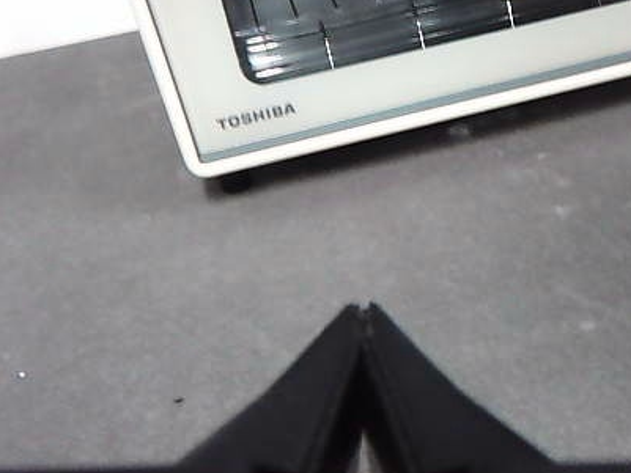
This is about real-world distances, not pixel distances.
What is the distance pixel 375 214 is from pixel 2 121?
0.345 meters

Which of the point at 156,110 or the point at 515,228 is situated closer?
the point at 515,228

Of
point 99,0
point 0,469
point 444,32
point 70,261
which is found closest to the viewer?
point 0,469

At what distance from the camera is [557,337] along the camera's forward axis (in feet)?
0.915

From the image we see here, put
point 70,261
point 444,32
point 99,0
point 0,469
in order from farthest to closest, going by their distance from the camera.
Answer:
point 99,0 → point 70,261 → point 444,32 → point 0,469

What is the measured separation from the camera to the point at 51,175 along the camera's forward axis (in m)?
0.478

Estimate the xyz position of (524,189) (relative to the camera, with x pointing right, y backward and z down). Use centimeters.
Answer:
(10.8, -36.3, -2.4)

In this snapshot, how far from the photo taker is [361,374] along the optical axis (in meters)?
0.111

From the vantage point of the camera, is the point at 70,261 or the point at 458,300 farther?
the point at 70,261

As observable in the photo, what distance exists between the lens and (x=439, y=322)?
29.9 cm

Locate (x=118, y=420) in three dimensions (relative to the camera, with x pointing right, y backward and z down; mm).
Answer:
(-77, -293, 72)

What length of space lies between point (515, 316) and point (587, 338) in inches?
1.17

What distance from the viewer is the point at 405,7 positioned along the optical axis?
352mm

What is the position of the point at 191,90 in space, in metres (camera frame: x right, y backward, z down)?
(-0.063, -0.361, -0.074)

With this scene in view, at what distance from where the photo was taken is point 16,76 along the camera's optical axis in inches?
25.60

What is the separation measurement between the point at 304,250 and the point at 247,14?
11.9cm

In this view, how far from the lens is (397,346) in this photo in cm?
11.2

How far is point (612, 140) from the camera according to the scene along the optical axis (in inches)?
15.09

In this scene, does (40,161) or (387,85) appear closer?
(387,85)

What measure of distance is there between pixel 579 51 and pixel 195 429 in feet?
0.906

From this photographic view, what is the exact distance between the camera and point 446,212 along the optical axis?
36.0 cm

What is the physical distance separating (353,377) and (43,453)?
8.62 inches

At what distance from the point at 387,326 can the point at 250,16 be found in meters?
0.259
